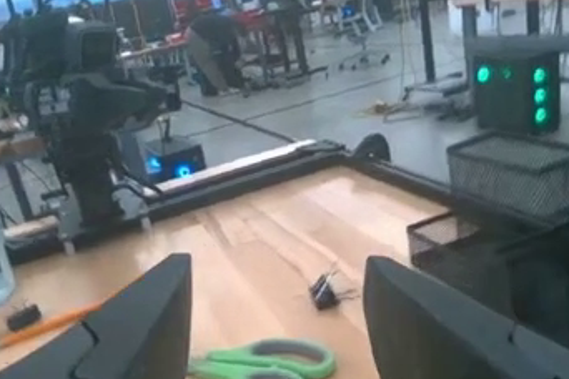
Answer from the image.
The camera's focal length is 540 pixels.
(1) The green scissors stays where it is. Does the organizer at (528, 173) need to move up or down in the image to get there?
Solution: down
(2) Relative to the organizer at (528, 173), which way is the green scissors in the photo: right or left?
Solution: left
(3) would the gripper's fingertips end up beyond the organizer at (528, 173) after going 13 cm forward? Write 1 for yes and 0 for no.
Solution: 0
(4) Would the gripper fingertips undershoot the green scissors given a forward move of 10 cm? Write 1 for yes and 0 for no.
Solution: 1
